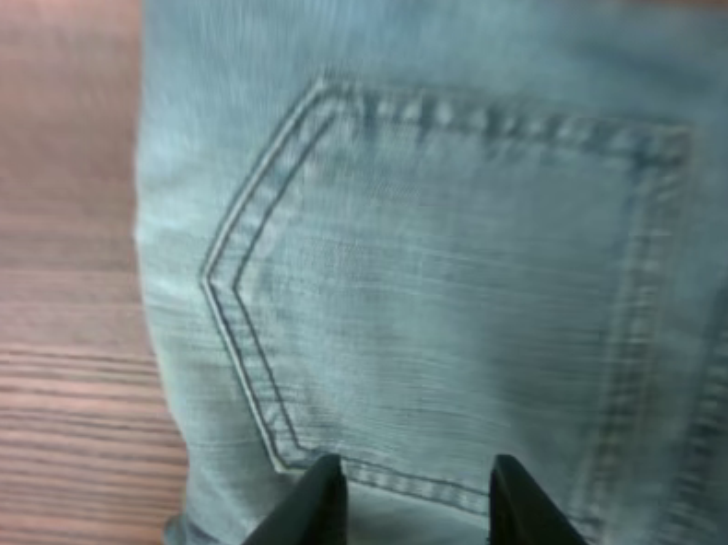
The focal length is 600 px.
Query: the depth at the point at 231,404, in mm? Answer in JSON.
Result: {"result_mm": 238}
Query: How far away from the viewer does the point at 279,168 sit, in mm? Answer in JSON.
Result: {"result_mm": 211}
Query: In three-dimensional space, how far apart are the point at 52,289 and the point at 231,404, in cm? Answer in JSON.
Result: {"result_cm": 7.9}
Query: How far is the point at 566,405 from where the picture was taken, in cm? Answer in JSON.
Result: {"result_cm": 24.2}
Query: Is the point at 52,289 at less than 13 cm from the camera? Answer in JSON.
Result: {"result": false}
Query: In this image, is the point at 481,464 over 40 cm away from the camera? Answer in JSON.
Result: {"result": false}
